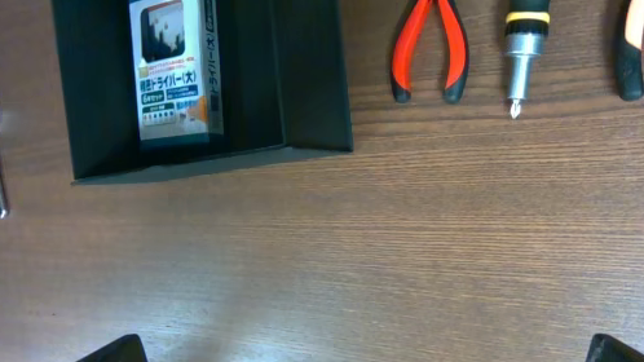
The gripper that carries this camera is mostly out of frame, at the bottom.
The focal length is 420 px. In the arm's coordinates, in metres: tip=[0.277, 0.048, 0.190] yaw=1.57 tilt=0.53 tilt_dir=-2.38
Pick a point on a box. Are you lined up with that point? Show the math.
Box: pixel (175, 51)
Where the gripper would land: (484, 240)
Error right in the picture ≈ -0.242 m
Error up in the picture ≈ 0.144 m
Picture right, in the arm's axes = (cos(yaw), sin(yaw)) = (cos(1.57), sin(1.57)) = (0.001, 1.000)
Picture up, in the arm's axes = (-sin(yaw), cos(yaw)) = (-1.000, 0.001)
Move = error right * picture right + error up * picture up = -0.242 * (0.001, 1.000) + 0.144 * (-1.000, 0.001) = (-0.144, -0.242) m
Target = tip + move = (0.277, 0.048) + (-0.144, -0.242) = (0.133, -0.194) m
Distance to move = sqrt((-0.144)^2 + (-0.242)^2) = 0.282 m
Lined up (within 0.02 m)? 0.282 >= 0.02, so no
